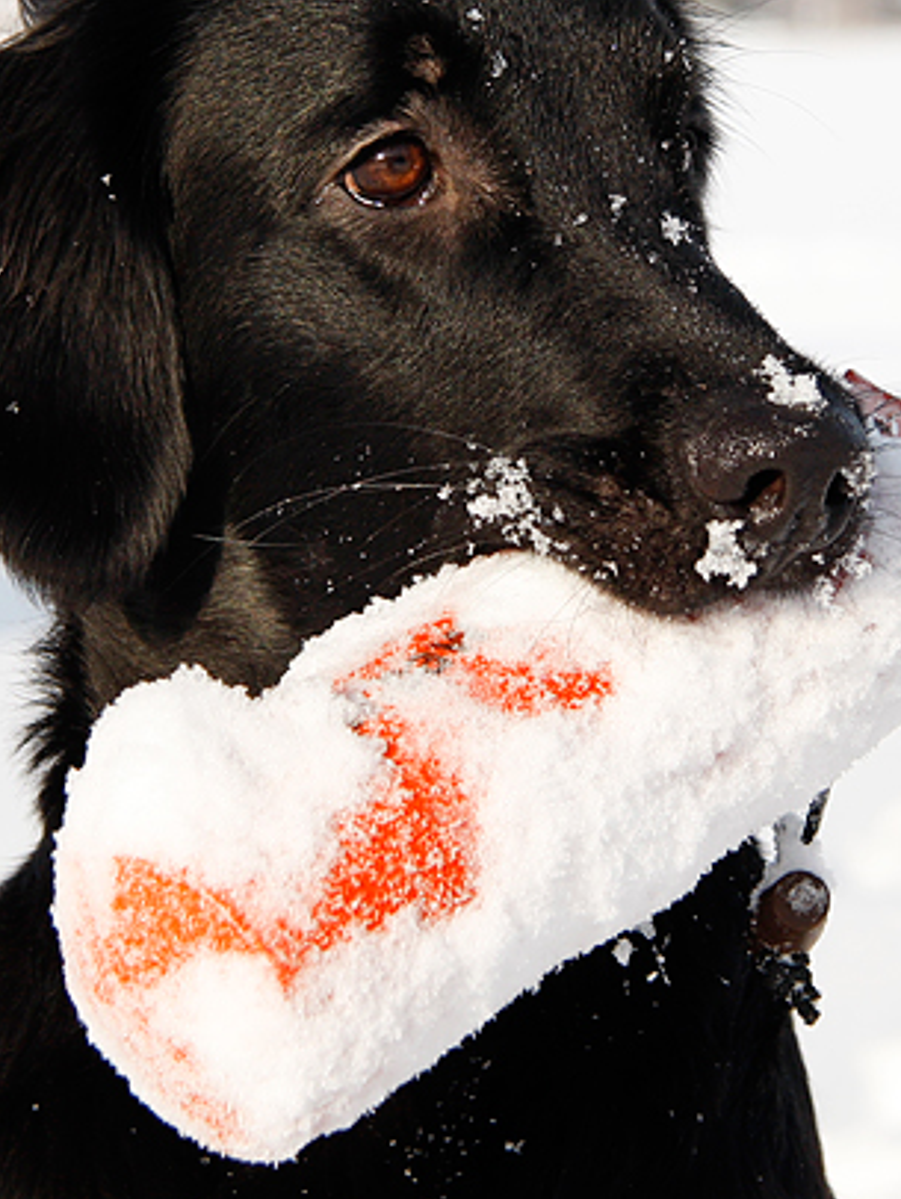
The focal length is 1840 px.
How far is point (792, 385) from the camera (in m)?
1.926
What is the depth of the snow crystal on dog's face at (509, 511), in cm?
208.4
